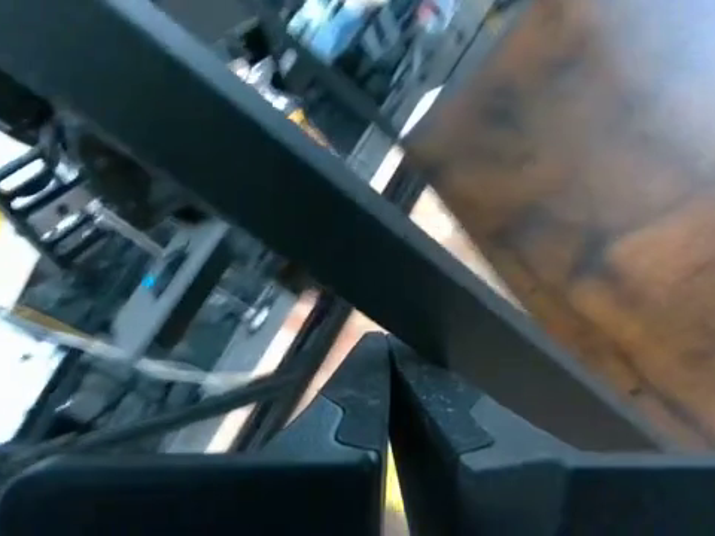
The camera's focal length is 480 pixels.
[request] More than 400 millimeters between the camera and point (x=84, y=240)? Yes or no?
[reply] no
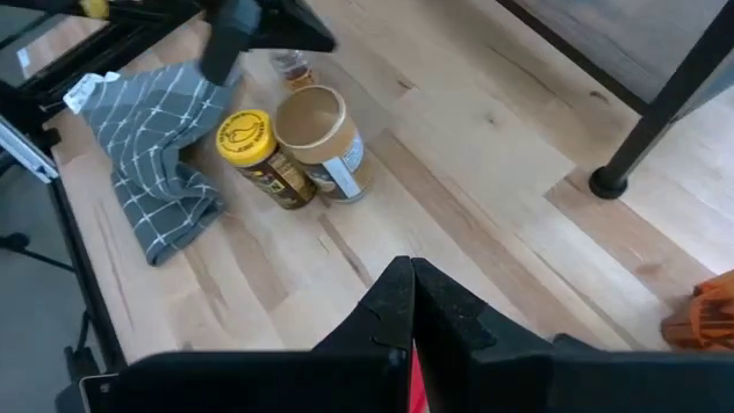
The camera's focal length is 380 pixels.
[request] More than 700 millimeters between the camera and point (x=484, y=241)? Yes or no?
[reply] no
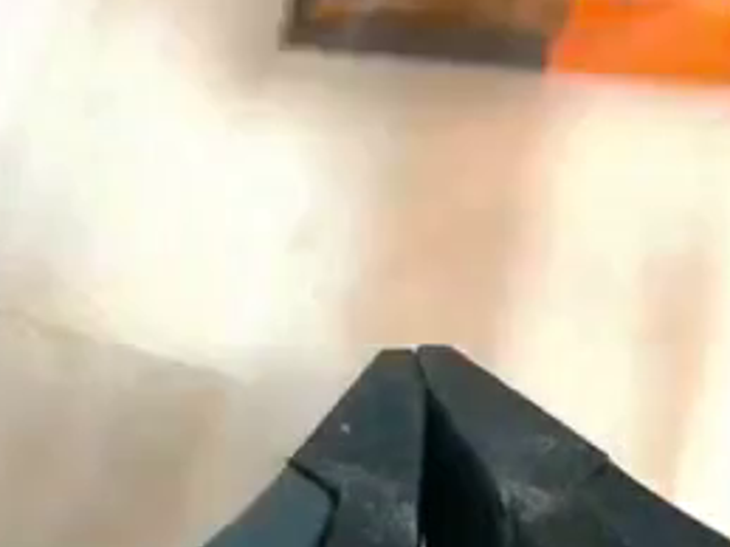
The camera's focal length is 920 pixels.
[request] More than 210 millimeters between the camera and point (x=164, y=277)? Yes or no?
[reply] no
